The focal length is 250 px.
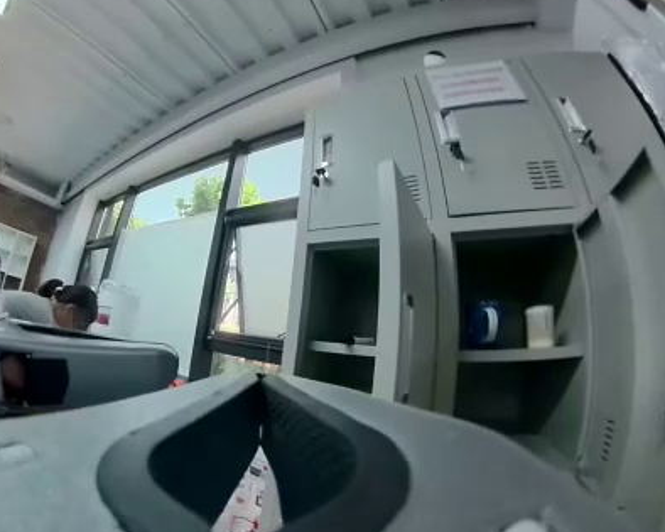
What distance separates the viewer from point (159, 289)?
1.846m

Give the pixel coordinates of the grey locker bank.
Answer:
[507,157]

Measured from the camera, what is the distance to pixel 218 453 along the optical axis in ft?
0.240

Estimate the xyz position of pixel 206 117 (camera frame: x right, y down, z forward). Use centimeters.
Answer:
(-97.9, -122.9, 170.1)

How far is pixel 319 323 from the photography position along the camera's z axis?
612 mm

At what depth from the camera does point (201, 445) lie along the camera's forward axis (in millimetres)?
65

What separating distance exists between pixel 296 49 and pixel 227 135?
88.4 cm

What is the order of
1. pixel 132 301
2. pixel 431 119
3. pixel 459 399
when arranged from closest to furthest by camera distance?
pixel 431 119, pixel 459 399, pixel 132 301

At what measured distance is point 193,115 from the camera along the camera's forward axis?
1671 mm

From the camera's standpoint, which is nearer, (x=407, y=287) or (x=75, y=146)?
(x=407, y=287)

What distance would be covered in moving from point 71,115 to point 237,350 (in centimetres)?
286.6

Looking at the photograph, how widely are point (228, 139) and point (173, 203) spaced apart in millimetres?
900

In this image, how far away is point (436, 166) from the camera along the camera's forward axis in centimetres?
52.6

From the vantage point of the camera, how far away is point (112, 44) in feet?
3.264

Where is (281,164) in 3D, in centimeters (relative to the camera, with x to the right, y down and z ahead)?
(-35.8, -74.9, 176.4)

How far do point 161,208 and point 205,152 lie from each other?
2.596 ft

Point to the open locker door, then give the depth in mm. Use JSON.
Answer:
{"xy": [405, 294], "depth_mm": 261}

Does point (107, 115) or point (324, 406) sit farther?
point (107, 115)

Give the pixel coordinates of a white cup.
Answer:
(539, 325)

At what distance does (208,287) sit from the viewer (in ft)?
5.048

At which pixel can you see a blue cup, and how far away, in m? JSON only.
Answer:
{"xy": [485, 325], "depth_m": 0.479}
